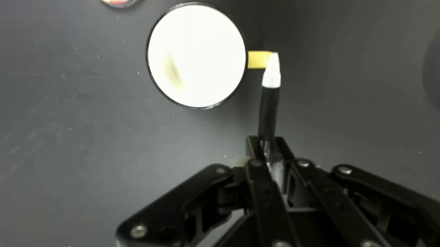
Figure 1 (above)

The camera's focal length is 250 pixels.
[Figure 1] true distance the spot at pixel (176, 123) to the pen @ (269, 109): 20.4 cm.
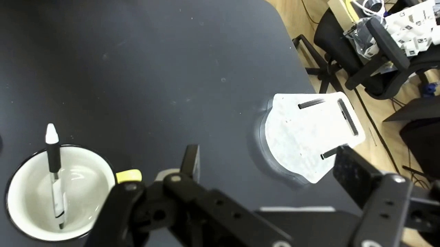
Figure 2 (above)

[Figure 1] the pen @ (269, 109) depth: 15.3 cm.
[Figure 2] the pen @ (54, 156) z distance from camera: 24.7 cm.
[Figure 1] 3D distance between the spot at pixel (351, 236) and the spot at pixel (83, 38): 34.3 cm.
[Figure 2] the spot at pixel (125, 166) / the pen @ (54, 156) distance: 12.1 cm.
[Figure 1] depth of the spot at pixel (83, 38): 31.0 cm.
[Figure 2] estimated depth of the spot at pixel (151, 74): 42.6 cm.
